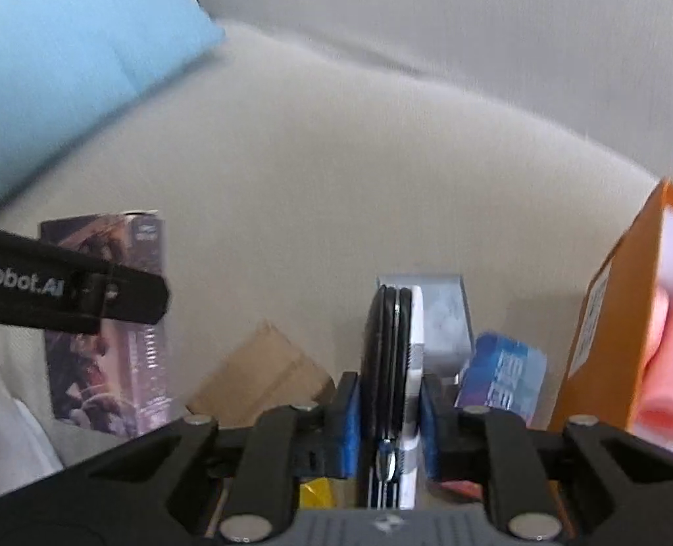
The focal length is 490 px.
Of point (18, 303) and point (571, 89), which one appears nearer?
point (18, 303)

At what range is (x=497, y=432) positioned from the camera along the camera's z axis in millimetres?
82

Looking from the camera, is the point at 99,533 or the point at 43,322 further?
the point at 43,322

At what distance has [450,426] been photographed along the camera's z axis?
0.094 meters

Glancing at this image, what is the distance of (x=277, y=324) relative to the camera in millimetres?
307

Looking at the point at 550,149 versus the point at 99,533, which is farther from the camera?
the point at 550,149

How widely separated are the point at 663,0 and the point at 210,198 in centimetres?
41.0

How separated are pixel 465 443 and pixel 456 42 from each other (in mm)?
458

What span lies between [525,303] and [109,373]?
251 mm

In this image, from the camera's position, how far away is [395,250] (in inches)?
13.17

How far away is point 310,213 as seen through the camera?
0.357m

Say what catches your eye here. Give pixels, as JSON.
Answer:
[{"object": "blue box", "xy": [506, 369]}, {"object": "grey-white packet", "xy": [447, 313]}]

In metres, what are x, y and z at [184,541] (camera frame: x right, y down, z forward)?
(-0.021, 0.034, 0.055)

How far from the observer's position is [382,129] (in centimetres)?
40.8

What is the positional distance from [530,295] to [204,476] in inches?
10.86

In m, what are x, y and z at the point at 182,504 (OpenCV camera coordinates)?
(-0.025, 0.036, 0.068)

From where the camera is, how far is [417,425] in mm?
122

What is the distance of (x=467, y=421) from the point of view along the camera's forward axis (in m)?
0.092
